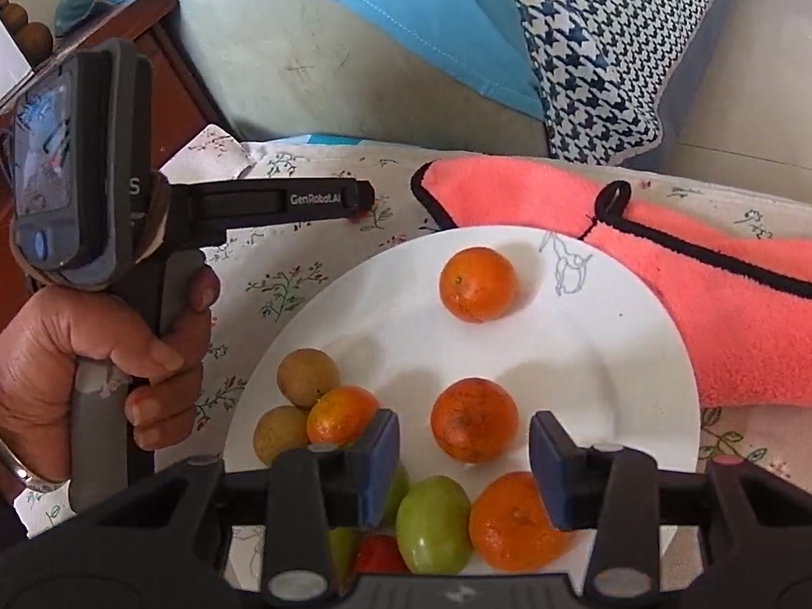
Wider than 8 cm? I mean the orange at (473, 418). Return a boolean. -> false
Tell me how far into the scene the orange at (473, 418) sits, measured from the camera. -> 19 cm
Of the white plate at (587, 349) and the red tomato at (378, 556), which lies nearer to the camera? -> the red tomato
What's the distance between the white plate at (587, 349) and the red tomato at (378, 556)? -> 11 cm
